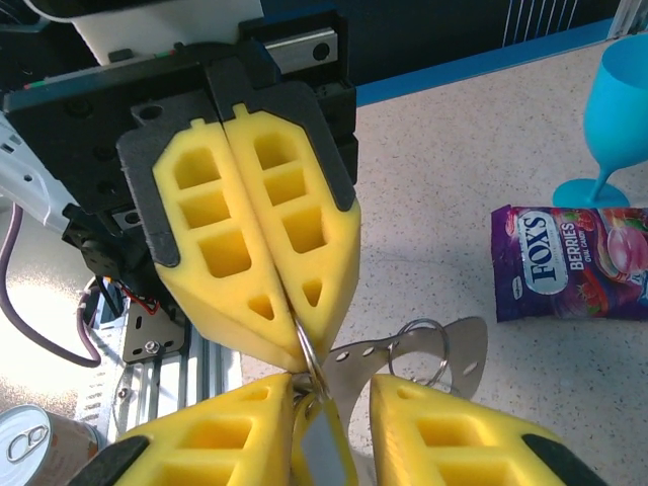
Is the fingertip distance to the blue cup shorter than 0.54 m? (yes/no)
yes
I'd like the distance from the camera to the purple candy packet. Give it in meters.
0.363
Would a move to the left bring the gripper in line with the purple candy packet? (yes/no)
no
